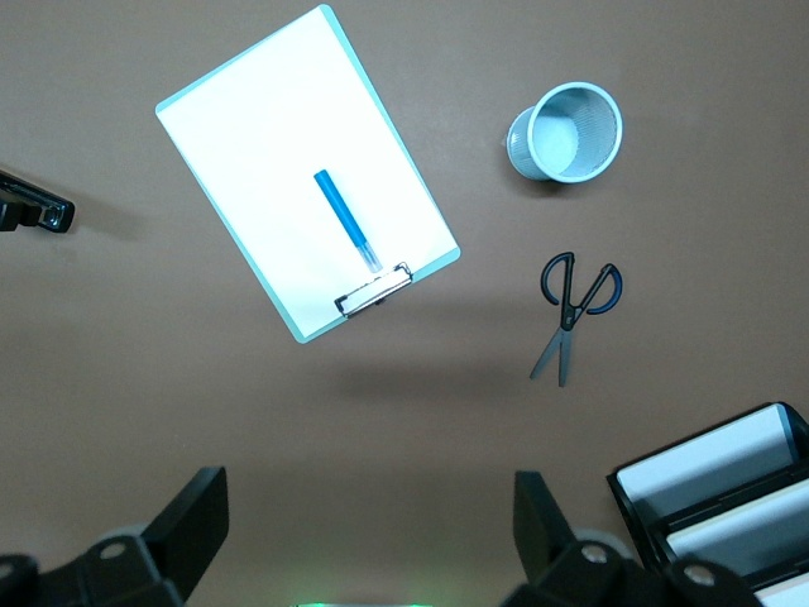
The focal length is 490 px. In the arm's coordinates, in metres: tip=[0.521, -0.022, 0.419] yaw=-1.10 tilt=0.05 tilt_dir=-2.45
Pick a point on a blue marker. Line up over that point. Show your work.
Blue marker: pixel (330, 190)
Going straight down, the gripper lands at: (390, 296)
Gap right in the picture ≈ -0.064 m
Gap up in the picture ≈ 0.123 m
Picture right, in the arm's axes = (cos(yaw), sin(yaw)) = (cos(-1.10), sin(-1.10)) = (0.454, -0.891)
Picture up, in the arm's axes = (-sin(yaw), cos(yaw)) = (0.891, 0.454)
Move = gap right × picture right + gap up × picture up = -0.064 × (0.454, -0.891) + 0.123 × (0.891, 0.454) = (0.081, 0.113) m
Goal = tip + move = (0.521, -0.022) + (0.081, 0.113) = (0.602, 0.091) m
Length of the move = √(0.081² + 0.113²) = 0.139 m
Lined up before moving (within 0.02 m)? 0.139 ≥ 0.02, so no
